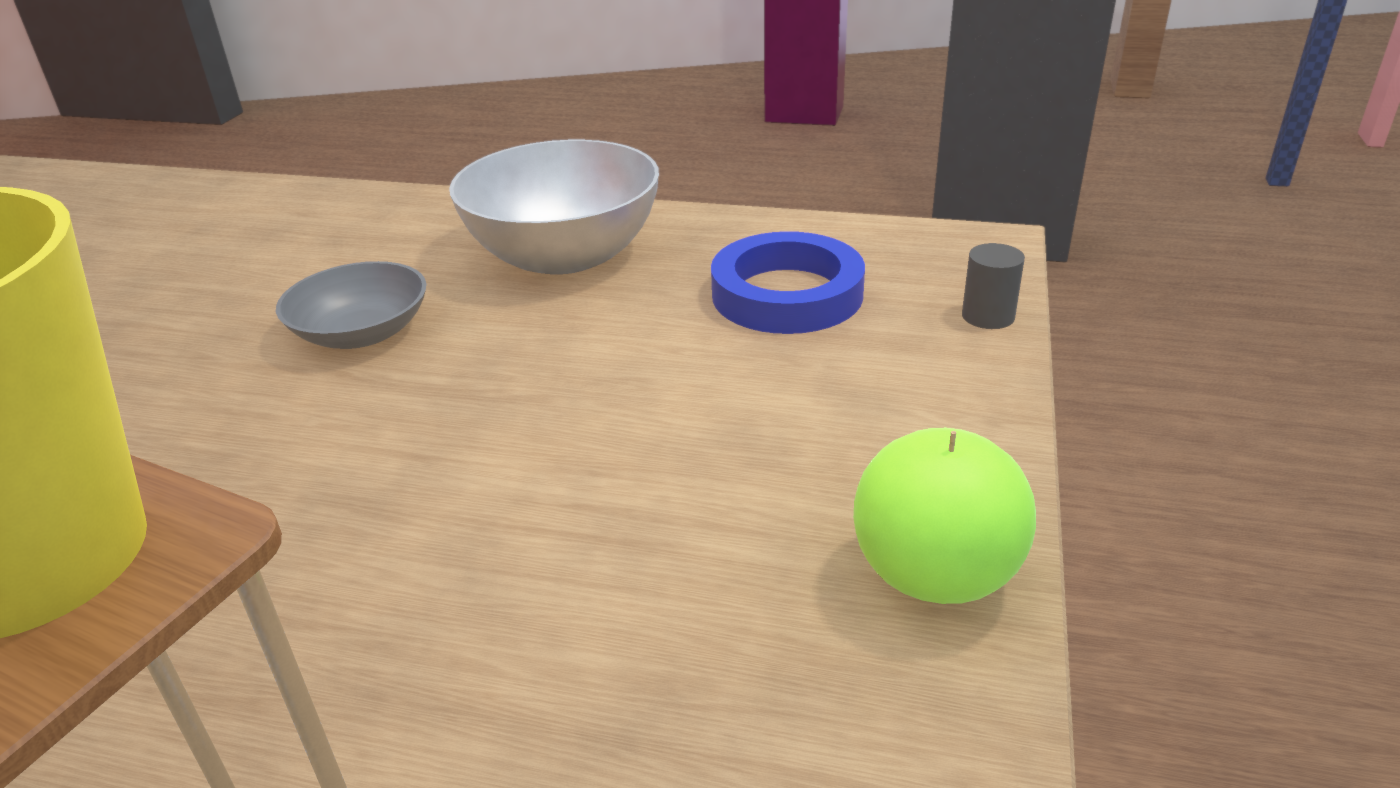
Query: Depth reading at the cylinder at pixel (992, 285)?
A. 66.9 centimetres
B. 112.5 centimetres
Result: A.
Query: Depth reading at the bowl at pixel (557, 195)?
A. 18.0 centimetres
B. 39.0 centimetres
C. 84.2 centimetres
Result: C.
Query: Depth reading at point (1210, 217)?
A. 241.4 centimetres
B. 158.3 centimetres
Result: A.
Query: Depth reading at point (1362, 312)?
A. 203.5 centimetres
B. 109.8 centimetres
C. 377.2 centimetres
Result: A.
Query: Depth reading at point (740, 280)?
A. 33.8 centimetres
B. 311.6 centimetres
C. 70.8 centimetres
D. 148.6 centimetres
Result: C.
